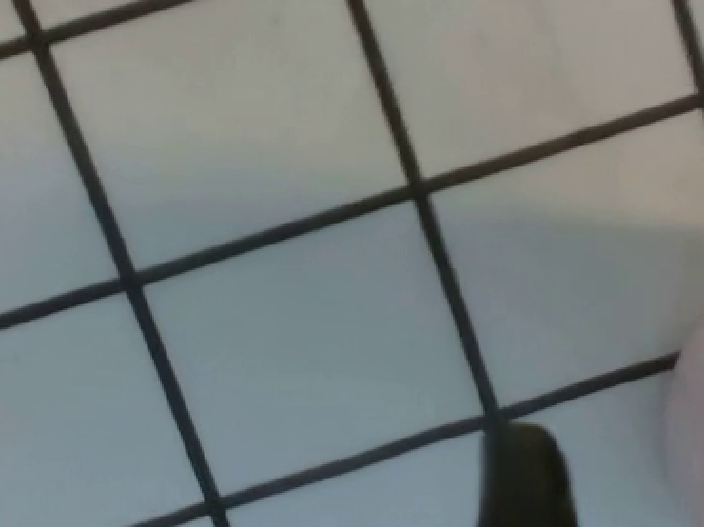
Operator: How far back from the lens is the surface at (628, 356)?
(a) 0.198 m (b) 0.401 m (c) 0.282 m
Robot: a
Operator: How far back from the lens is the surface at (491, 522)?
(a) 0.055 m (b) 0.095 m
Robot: b
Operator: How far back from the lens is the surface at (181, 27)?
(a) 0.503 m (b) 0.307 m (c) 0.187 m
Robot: c
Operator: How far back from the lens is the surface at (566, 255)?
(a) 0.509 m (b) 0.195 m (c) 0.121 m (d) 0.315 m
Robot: b
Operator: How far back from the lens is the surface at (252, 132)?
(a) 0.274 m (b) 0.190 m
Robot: b
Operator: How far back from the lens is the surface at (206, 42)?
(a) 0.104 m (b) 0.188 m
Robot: b
